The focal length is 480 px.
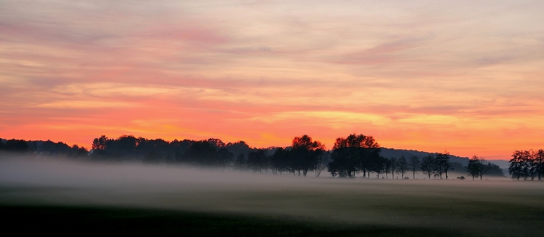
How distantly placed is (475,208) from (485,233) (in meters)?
16.0

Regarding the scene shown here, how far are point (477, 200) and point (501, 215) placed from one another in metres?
17.5

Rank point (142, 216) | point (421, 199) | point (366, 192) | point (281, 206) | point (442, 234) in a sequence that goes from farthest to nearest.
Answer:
point (366, 192) > point (421, 199) > point (281, 206) > point (142, 216) > point (442, 234)

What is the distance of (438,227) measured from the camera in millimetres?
32562

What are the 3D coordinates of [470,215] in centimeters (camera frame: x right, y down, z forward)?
(1614, 791, 3925)

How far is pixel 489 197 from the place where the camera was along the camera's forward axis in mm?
60844

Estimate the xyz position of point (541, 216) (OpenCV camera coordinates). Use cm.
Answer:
(2146, 778, 3844)

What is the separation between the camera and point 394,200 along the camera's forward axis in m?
55.9

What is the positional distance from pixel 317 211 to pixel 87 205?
2165 centimetres

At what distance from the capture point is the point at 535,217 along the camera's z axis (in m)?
37.5

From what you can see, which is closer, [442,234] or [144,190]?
[442,234]

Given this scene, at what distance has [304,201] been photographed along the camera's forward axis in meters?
54.3

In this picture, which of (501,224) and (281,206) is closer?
(501,224)

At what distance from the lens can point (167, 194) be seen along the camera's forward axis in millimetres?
65750

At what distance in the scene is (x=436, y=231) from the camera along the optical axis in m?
31.1

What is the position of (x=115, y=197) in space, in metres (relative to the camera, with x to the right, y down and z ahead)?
(-18.75, 9.50, 57.88)

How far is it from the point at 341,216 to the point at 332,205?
9.68m

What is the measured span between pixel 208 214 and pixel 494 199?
3709cm

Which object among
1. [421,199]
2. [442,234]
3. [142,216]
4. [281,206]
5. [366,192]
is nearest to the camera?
[442,234]

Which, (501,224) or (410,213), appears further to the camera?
(410,213)

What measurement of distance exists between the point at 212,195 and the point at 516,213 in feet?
125

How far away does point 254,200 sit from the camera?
56188 mm

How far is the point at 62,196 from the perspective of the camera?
59344 mm
